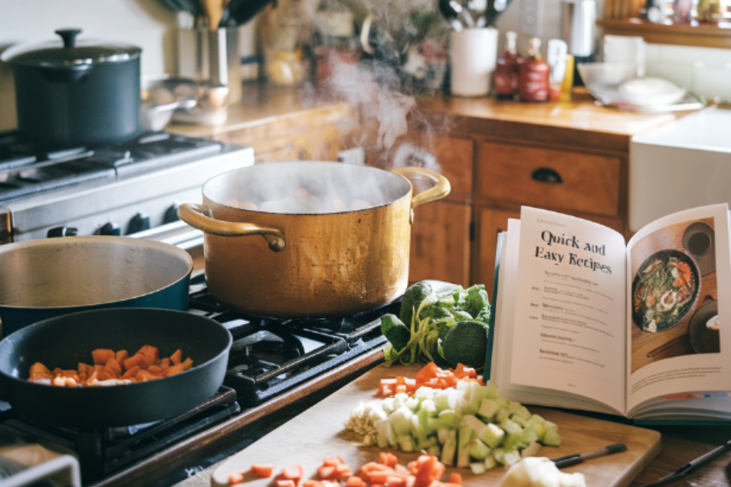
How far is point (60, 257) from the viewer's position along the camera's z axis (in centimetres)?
136

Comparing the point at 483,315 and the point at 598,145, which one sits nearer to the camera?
the point at 483,315

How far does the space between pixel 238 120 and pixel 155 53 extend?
0.56 meters

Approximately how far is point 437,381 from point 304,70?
273 cm

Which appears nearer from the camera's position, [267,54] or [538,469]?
[538,469]

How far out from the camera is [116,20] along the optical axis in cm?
324

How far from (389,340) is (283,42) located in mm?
2658

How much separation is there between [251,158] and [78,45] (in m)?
0.60

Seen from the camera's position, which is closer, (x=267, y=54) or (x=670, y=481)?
(x=670, y=481)

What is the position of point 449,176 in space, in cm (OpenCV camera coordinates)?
(29, -23, 319)

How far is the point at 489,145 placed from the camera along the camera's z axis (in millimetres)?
3073

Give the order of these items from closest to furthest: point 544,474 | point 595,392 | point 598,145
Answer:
point 544,474 < point 595,392 < point 598,145

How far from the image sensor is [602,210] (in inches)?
114

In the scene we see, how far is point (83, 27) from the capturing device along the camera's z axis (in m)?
3.13

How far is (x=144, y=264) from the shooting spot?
135 centimetres

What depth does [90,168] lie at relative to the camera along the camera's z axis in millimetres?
2487

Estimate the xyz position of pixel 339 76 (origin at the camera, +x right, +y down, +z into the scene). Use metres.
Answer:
(-0.10, -0.66, 3.64)

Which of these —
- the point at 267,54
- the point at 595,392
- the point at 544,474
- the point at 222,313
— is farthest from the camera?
the point at 267,54

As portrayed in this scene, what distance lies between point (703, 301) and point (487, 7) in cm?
252

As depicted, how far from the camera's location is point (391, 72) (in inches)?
142

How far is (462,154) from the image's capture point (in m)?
3.13

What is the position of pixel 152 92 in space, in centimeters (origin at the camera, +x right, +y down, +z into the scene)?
(-71, -50, 303)

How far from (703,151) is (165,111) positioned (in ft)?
5.36
